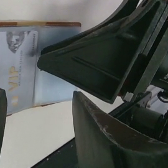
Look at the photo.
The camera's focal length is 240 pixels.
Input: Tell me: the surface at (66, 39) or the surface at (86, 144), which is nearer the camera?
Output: the surface at (86, 144)
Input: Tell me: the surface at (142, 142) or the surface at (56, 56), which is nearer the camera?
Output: the surface at (142, 142)
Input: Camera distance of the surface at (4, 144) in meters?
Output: 0.277 m
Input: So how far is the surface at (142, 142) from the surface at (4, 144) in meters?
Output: 0.236 m
